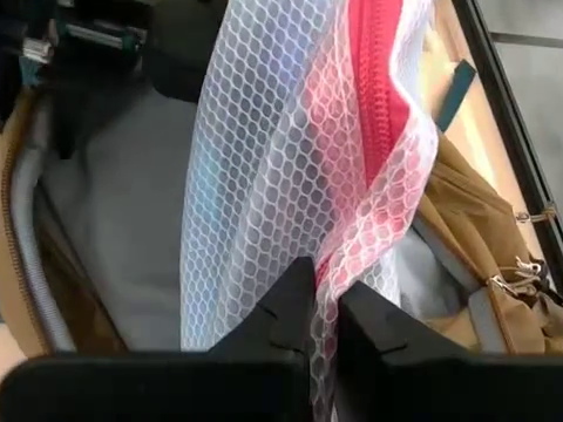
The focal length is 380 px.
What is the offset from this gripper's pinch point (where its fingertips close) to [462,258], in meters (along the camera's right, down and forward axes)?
(0.144, 0.022, 0.212)

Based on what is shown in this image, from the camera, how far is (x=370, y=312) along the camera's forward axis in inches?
2.83

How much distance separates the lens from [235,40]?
0.120m

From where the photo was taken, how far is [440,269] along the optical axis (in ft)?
1.078

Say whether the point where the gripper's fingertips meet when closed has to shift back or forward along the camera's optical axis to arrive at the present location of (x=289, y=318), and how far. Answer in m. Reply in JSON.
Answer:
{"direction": "back", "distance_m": 0.040}

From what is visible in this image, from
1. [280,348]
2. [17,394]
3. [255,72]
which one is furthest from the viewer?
[255,72]

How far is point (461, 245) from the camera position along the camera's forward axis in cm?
32.7

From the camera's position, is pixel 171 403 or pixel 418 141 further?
pixel 418 141

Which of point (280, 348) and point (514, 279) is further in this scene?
point (514, 279)

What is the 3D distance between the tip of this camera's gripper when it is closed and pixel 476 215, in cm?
28.2

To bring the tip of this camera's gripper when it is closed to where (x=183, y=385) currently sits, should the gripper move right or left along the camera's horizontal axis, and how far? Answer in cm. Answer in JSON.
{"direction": "left", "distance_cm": 1.9}

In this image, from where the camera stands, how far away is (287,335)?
2.48 inches

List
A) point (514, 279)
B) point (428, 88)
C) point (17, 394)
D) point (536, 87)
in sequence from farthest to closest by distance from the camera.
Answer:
point (536, 87), point (428, 88), point (514, 279), point (17, 394)

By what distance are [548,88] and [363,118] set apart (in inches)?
108.31

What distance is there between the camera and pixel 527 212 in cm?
43.9

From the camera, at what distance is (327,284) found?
85 millimetres

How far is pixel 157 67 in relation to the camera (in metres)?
0.145

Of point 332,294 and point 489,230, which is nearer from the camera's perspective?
point 332,294

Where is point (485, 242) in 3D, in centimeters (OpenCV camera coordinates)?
(18.0, 2.7, 33.4)

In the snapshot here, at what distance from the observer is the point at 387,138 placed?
99mm

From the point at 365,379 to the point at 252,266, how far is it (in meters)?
0.055

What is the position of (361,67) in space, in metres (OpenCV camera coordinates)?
(0.022, -0.039, 0.102)

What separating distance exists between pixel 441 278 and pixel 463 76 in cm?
29.1

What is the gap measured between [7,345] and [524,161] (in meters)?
0.537

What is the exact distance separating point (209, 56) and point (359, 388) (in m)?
0.122

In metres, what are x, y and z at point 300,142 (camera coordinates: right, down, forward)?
(0.005, -0.019, 0.106)
